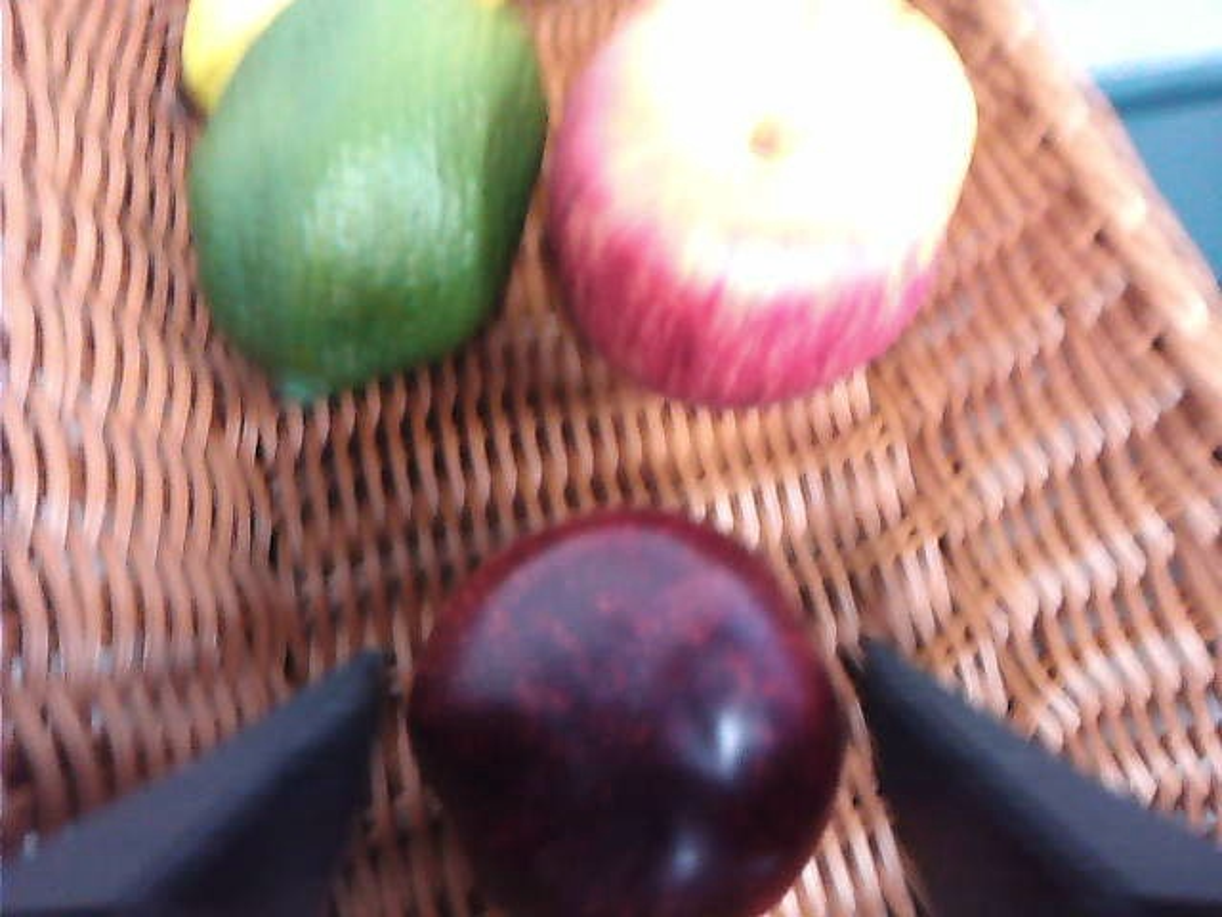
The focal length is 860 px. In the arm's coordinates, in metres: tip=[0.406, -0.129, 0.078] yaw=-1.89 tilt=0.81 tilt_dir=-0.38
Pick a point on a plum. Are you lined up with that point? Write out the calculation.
Plum: at (629, 713)
Where the gripper would land, going straight down: (632, 667)
Offset right in the image ≈ -0.001 m
Offset up in the image ≈ -0.009 m
Image right, in the arm's axes = (cos(yaw), sin(yaw)) = (cos(-1.89), sin(-1.89)) = (-0.314, -0.949)
Image up, in the arm's axes = (-sin(yaw), cos(yaw)) = (0.949, -0.314)
Move = offset right · image right + offset up · image up = -0.001 · (-0.314, -0.949) + (-0.009) · (0.949, -0.314) = (-0.008, 0.004) m
Goal = tip + move = (0.406, -0.129) + (-0.008, 0.004) = (0.398, -0.125) m
Distance to move = √((-0.008)² + 0.004²) = 0.009 m
Lined up (within 0.02 m)? 0.009 < 0.02, so yes
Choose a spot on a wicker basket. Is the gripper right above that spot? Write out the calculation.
Wicker basket: at (1070, 497)
Where the gripper would land, going straight down: (632, 667)
Offset right in the image ≈ 0.080 m
Offset up in the image ≈ 0.035 m
Image right, in the arm's axes = (cos(yaw), sin(yaw)) = (cos(-1.89), sin(-1.89)) = (-0.314, -0.949)
Image up, in the arm's axes = (-sin(yaw), cos(yaw)) = (0.949, -0.314)
Move = offset right · image right + offset up · image up = 0.080 · (-0.314, -0.949) + 0.035 · (0.949, -0.314) = (0.008, -0.087) m
Goal = tip + move = (0.406, -0.129) + (0.008, -0.087) = (0.414, -0.216) m
Distance to move = √(0.008² + (-0.087)²) = 0.087 m
Lined up (within 0.02 m)? 0.087 ≥ 0.02, so no
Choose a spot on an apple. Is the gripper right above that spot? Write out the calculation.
Apple: at (764, 191)
Where the gripper would land, going straight down: (632, 667)
Offset right in the image ≈ 0.019 m
Offset up in the image ≈ 0.064 m
Image right, in the arm's axes = (cos(yaw), sin(yaw)) = (cos(-1.89), sin(-1.89)) = (-0.314, -0.949)
Image up, in the arm's axes = (-sin(yaw), cos(yaw)) = (0.949, -0.314)
Move = offset right · image right + offset up · image up = 0.019 · (-0.314, -0.949) + 0.064 · (0.949, -0.314) = (0.055, -0.038) m
Goal = tip + move = (0.406, -0.129) + (0.055, -0.038) = (0.461, -0.167) m
Distance to move = √(0.055² + (-0.038)²) = 0.067 m
Lined up (within 0.02 m)? 0.067 ≥ 0.02, so no
